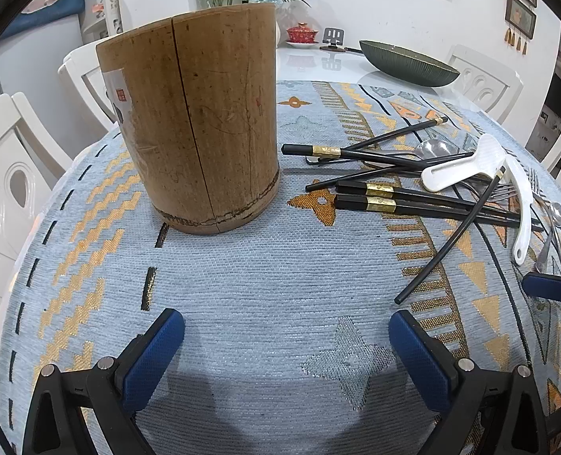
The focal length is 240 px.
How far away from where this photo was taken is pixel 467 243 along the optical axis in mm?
138

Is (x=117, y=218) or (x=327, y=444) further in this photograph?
(x=117, y=218)

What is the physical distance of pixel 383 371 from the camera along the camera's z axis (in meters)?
0.092

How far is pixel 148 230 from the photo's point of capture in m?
0.151

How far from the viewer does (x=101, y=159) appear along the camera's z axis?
0.222 m

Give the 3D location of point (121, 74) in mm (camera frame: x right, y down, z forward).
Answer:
(-65, -64, 70)

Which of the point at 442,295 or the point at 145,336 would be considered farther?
the point at 442,295

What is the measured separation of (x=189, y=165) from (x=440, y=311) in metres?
0.154

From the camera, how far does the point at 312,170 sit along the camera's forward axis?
7.35 inches

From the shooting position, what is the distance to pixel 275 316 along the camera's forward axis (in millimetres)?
113

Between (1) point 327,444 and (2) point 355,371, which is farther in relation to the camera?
(2) point 355,371

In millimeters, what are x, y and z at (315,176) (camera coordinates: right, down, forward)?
(27, -39, 182)

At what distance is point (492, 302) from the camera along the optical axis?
10.8 cm

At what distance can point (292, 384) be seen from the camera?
0.092 meters

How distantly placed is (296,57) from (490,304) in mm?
730

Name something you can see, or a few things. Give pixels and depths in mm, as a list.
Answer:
- dark green dish (408, 63): 387 mm
- tall bamboo holder (198, 122): 96 mm
- red lidded cup (302, 33): 661 mm

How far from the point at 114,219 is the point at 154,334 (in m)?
0.122

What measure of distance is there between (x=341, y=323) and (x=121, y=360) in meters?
0.099
